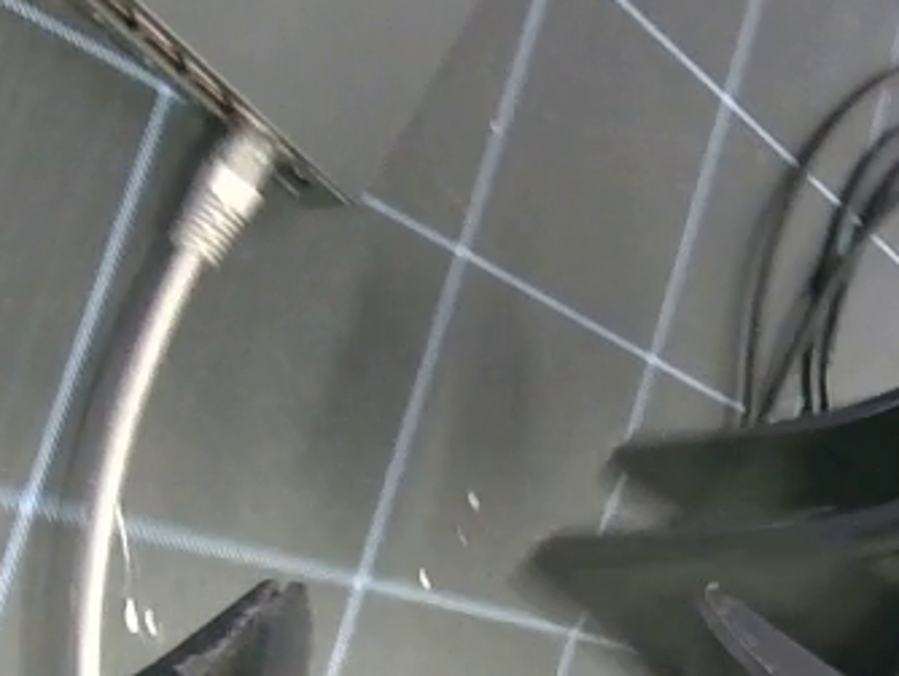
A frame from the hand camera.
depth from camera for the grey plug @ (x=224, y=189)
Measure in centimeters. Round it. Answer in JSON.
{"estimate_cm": 26}
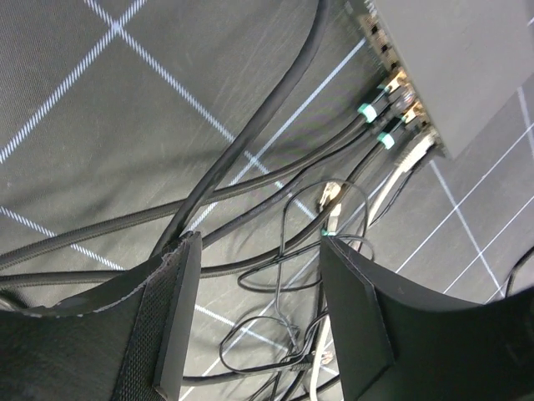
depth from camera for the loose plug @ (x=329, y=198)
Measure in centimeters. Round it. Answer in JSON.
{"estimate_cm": 25}
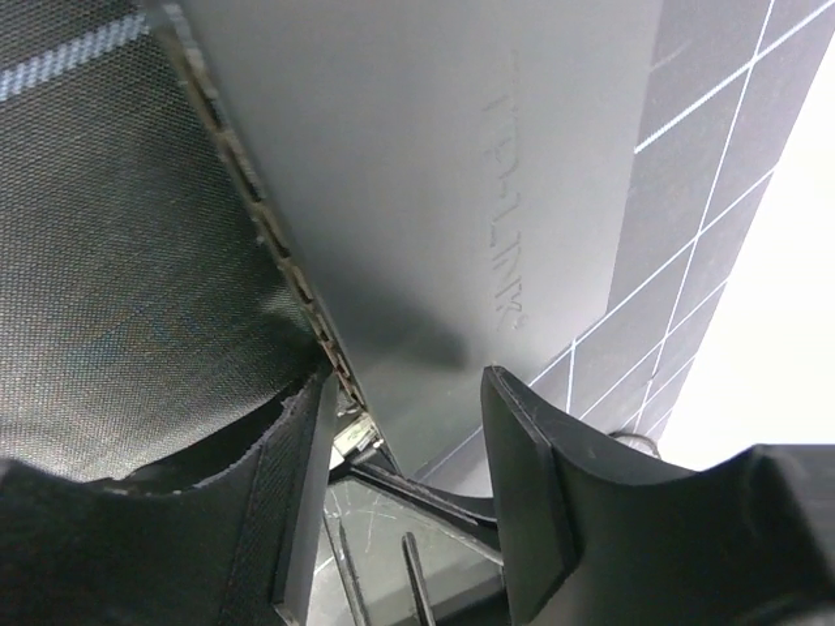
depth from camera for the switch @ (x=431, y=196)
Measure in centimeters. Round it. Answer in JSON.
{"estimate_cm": 10}
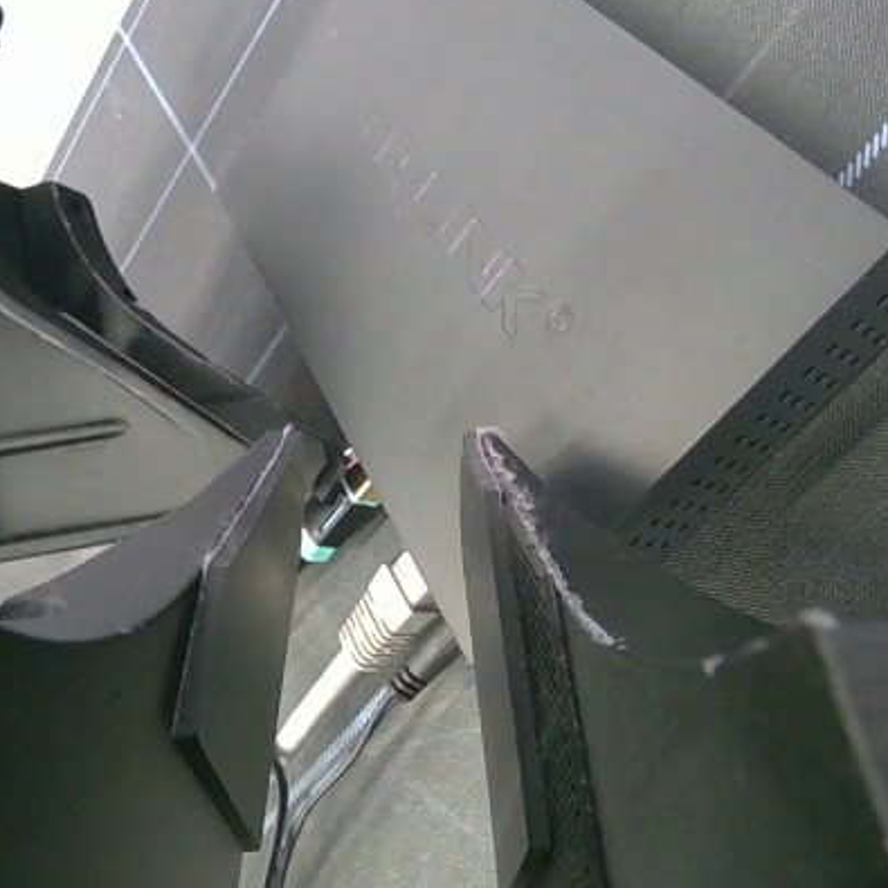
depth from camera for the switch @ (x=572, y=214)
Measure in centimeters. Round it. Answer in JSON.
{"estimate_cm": 16}
